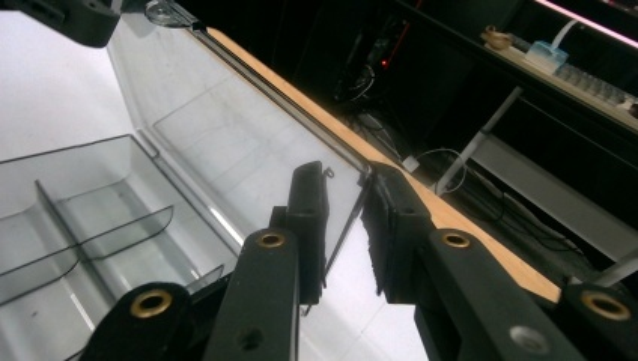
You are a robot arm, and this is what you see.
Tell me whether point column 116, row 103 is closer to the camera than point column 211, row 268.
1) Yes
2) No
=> 2)
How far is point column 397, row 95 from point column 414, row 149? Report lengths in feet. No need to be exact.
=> 1 ft
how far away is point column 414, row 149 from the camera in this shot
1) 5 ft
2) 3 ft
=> 1)
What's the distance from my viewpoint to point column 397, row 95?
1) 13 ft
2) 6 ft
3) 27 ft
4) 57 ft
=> 2)
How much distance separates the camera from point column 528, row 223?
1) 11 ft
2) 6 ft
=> 2)
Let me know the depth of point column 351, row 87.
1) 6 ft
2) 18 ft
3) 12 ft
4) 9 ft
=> 1)
